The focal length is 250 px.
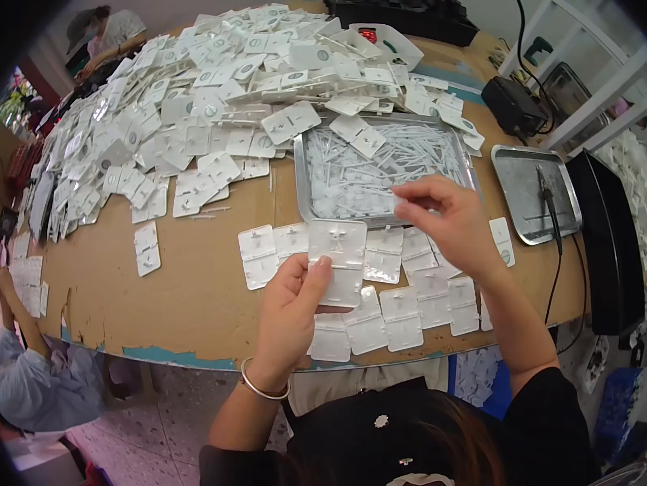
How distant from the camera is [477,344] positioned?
312 millimetres

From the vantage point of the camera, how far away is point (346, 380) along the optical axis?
0.416 meters

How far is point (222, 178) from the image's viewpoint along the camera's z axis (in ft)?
1.189

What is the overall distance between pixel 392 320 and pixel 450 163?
0.296m

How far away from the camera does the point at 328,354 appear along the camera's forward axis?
302 millimetres

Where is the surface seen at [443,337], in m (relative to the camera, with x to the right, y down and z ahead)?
(0.176, 0.136, 0.315)

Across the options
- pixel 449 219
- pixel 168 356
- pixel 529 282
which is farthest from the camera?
pixel 529 282

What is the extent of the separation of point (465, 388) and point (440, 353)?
981 mm

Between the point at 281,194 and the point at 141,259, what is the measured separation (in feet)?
0.887

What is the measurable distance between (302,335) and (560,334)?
2.005 metres

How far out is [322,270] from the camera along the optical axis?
0.223 meters

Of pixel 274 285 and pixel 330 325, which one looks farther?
pixel 330 325

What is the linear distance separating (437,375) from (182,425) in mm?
1376

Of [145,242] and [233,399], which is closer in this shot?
[233,399]

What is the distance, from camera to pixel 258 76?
37.2 centimetres

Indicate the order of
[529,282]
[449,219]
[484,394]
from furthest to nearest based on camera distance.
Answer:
[484,394]
[529,282]
[449,219]

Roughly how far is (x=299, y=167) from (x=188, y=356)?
1.082ft

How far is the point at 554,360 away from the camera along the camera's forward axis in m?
0.191

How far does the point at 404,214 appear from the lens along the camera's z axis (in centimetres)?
23.6

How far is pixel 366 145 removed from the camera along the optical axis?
0.382 metres

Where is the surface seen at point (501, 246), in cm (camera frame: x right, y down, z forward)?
(29.8, -0.1, 34.0)

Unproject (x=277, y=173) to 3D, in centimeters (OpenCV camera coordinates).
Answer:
(-7.5, -11.2, 38.6)

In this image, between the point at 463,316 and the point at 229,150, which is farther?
the point at 229,150
